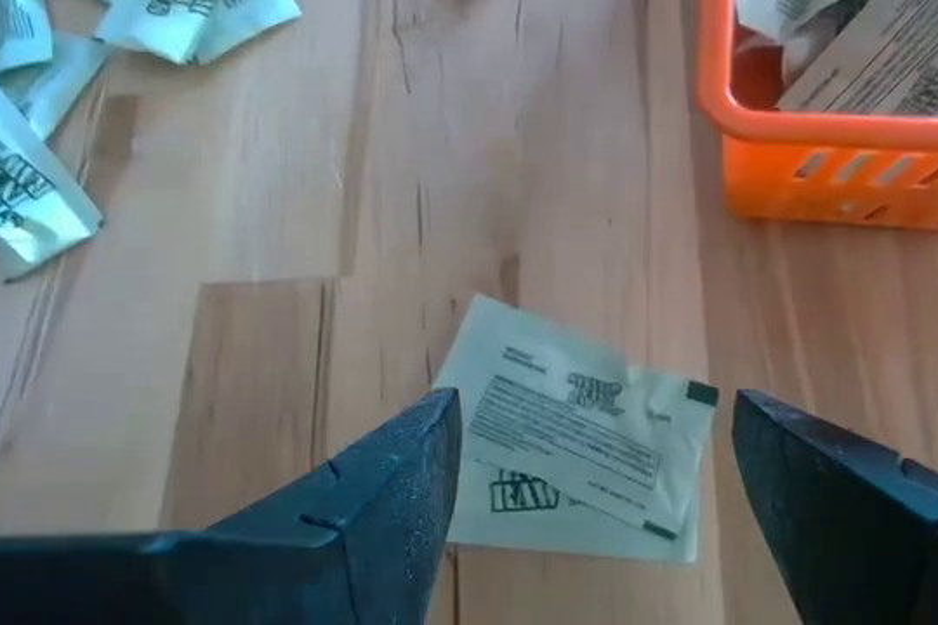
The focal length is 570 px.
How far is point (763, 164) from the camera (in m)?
0.099
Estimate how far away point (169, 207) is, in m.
0.161
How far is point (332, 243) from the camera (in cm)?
15.1
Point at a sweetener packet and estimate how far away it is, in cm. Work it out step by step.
Location: (46, 85)
Edge pixels: (19, 109), (103, 45)
Size in the image = √((103 − 19)² + (109 − 45)²) = 106 px
True size ≈ 3.2 cm
Distance = focal length × true size ÷ size in the image = 570 × 3.2 ÷ 106 = 17.2 cm
